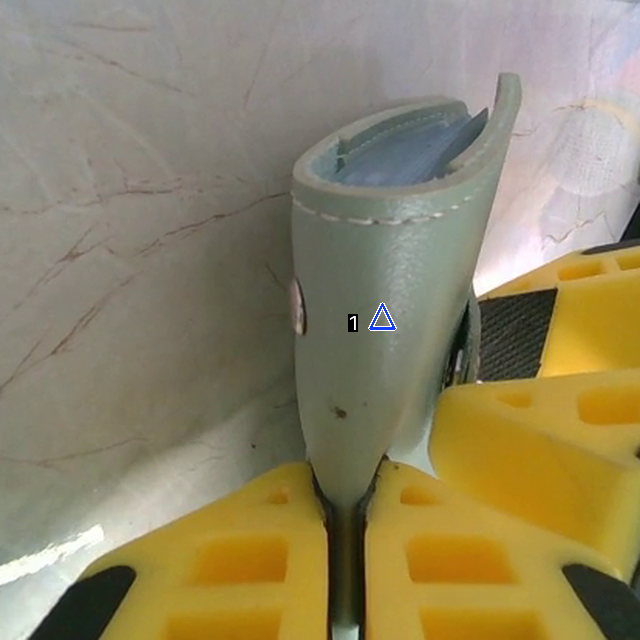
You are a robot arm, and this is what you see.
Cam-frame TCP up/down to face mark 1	up
